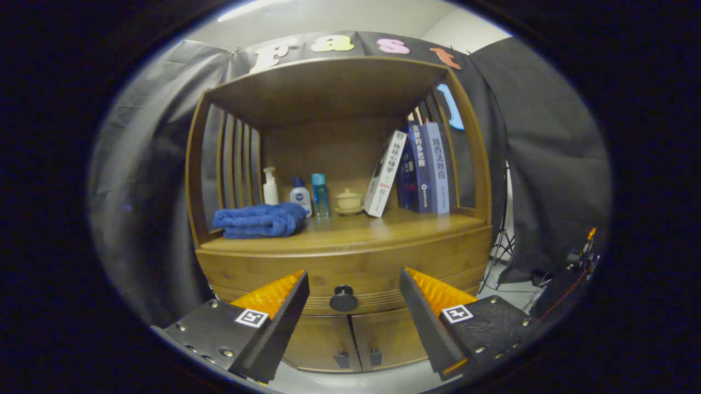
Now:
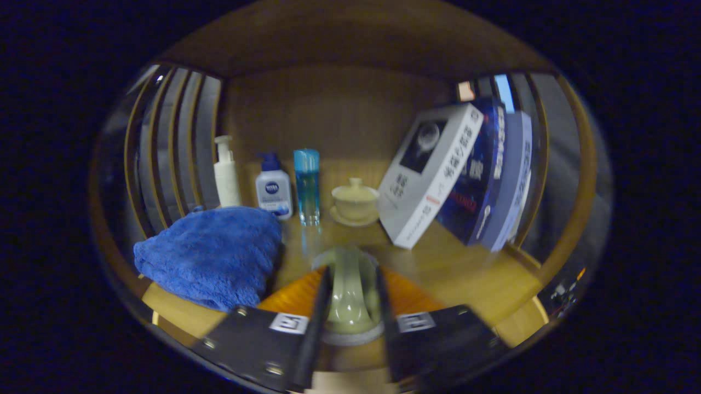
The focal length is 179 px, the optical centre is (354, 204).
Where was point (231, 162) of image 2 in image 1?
[274, 183]
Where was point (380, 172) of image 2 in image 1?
[365, 185]
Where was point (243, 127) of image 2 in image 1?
[277, 164]
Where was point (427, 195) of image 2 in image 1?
[380, 183]
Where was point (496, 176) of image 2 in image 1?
[421, 165]
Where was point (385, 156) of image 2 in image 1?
[367, 175]
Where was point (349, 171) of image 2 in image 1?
[346, 186]
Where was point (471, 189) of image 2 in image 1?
[412, 178]
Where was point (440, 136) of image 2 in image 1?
[385, 154]
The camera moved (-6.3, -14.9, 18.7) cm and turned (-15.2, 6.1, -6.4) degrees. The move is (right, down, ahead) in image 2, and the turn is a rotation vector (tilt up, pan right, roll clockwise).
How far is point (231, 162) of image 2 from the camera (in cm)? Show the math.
Match in image 1: (274, 183)
Lens distortion: too large to triangulate
Depth ~ 25.5 cm
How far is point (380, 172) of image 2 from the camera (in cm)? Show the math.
Match in image 1: (365, 185)
Lens distortion: small
With the camera's turn undone = (365, 185) rotated by (15.2, -6.1, 6.4) degrees = (351, 135)
Parallax in y = 135 - 172 = -37 px
Pixels from centre = 135 - 204 = -69 px
Depth = (focal length * move down - pixels from centre * move ahead) / parallax = (179 * (-14.9) - (-69) * 18.7) / (-37) = (-2667.1 - (-1290.3)) / (-37) = -1376.8 / (-37) = 37.2 cm
